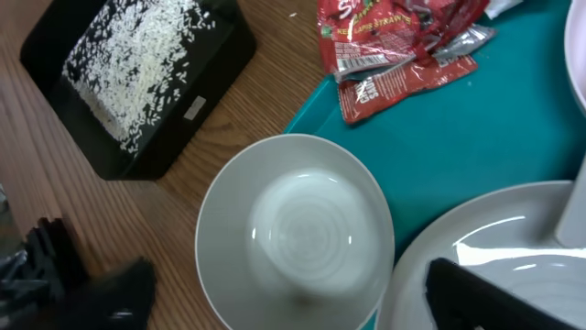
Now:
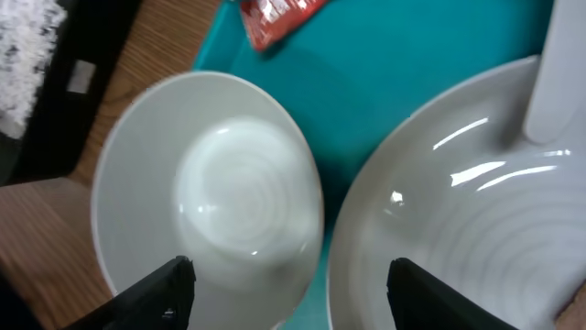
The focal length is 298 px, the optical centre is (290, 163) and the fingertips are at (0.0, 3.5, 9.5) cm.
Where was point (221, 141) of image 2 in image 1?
[299, 184]
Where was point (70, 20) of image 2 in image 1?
[205, 67]
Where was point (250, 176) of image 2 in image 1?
[319, 217]
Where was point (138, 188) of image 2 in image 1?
[229, 208]
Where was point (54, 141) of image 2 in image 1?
[160, 153]
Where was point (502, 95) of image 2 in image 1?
[540, 202]
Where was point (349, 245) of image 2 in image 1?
[395, 295]
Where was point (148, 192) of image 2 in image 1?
[235, 213]
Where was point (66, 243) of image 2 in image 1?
[141, 237]
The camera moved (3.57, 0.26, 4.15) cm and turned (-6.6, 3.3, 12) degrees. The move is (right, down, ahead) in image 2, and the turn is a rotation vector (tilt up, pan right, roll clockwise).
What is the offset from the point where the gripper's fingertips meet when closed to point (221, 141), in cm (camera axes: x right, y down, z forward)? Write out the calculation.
Same point in image 1: (299, 184)
Lens distortion: small
Corrected for the turn = (299, 184) rotated by (6.6, -3.3, -12) degrees = (283, 149)
Parallax in x = 283 − 221 = 62 px
Pixels from centre = 283 − 290 = -7 px
Depth = (focal length × move right − pixels from centre × move ahead) ÷ parallax = (298 × 3.57 − (-7) × 4.15) ÷ 62 = (1063.86 − (-29.05)) ÷ 62 = 1092.91 ÷ 62 = 17.6 cm
Right of the camera = (x − centre x) × depth ÷ focal length = (221 − 290) × 17.6 ÷ 298 = -4.1 cm
Down from the camera = (y − centre y) × depth ÷ focal length = (141 − 163) × 17.6 ÷ 298 = -1.3 cm
From the fingertips = (right, down, depth) − fingertips = (-4.1, -1.3, 17.6) − (0.0, 3.5, 9.5) = (-4.1, -4.8, 8.1) cm
Between the fingers? no
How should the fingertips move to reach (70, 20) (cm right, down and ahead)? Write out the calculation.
Same point in image 1: (205, 67)
Lens distortion: small
Corrected for the turn = (205, 67) rotated by (6.6, -3.3, -12) degrees = (159, 49)
Parallax in x = 159 − 70 = 89 px
Pixels from centre = 159 − 290 = -131 px
Depth = (focal length × move right − pixels from centre × move ahead) ÷ parallax = (298 × 3.57 − (-131) × 4.15) ÷ 89 = (1063.86 − (-543.65)) ÷ 89 = 1607.51 ÷ 89 = 18.1 cm
Right of the camera ≈ -13.5 cm
Down from the camera ≈ -8.8 cm
From the fingertips = (right, down, depth) − fingertips = (-13.5, -8.8, 18.1) − (0.0, 3.5, 9.5) = (-13.5, -12.3, 8.6) cm
Between the fingers? no
